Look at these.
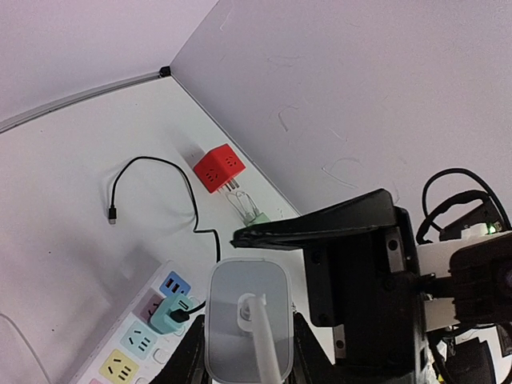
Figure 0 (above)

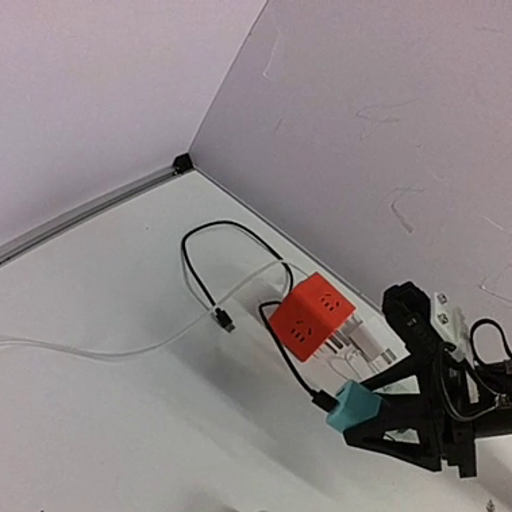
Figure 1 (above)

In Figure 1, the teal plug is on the right.
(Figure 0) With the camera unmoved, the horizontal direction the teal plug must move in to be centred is right.
